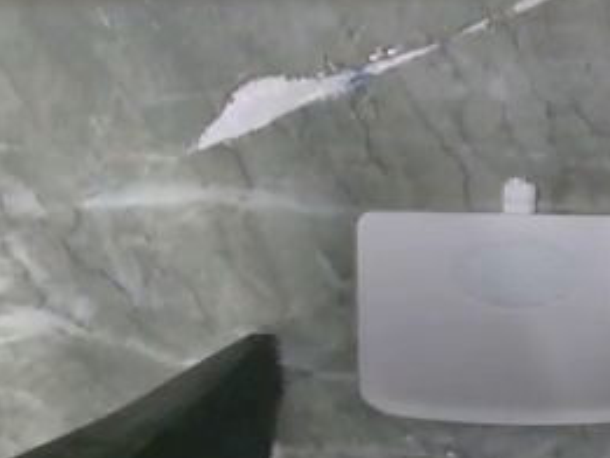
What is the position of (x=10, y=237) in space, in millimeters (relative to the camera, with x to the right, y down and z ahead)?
(-46, 1, 158)

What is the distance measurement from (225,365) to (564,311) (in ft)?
0.173

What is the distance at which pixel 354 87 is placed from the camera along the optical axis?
0.452 ft

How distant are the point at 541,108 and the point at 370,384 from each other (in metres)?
0.054

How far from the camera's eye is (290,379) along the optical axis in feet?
0.514

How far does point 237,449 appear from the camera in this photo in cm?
13.1

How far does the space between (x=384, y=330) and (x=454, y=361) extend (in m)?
0.013

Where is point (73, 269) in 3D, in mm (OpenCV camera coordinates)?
(-36, 7, 157)

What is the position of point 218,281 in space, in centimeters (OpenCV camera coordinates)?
(-1.3, 0.8, 15.3)

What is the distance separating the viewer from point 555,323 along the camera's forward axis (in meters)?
0.144

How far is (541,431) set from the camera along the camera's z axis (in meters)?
0.151

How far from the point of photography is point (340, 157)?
0.465 ft

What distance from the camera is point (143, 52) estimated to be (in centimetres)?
14.3

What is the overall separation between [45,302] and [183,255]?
0.99 inches

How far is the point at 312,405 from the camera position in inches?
6.20

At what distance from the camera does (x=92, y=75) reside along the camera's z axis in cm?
14.6

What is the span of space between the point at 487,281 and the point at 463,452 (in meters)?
0.032
